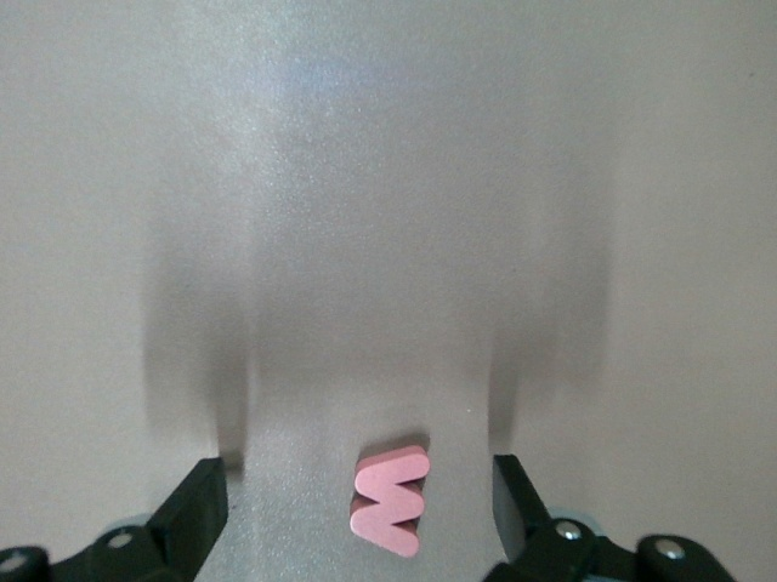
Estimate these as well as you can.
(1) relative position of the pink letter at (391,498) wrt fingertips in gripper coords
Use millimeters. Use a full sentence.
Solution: For the tool tip to get to the pink letter at (391,498), move it 11 mm to the right, 6 mm down and 13 mm back.
